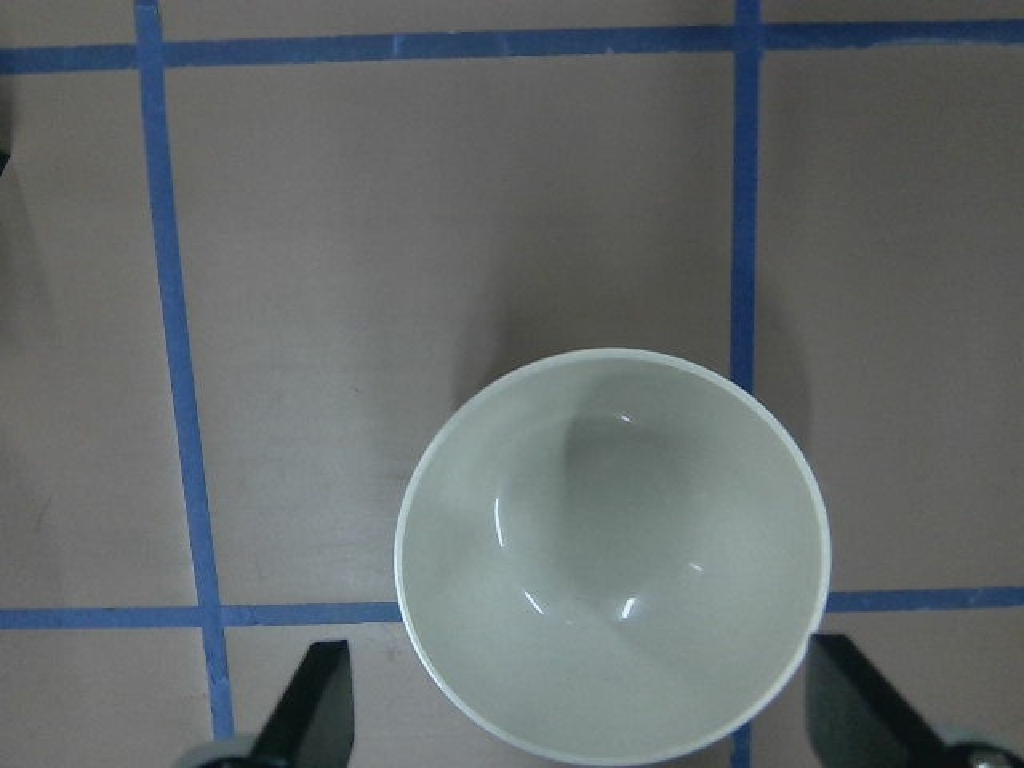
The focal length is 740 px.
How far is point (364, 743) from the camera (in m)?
0.347
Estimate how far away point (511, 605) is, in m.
0.321
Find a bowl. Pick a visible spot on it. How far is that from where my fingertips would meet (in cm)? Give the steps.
Where the fingertips would meet: at (573, 653), depth: about 16.0 cm
Bowl: at (613, 552), depth: about 33.1 cm
Ahead = object depth - fingertip depth = 33.1 - 16.0 = 17.1 cm
Right of the fingertips: about 3.1 cm
Down from the fingertips: about 1.7 cm
Straight-line distance = sqrt(ahead^2 + right^2 + down^2) = sqrt(17.1^2 + 3.1^2 + 1.7^2) = 17.5 cm
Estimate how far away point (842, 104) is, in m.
0.294
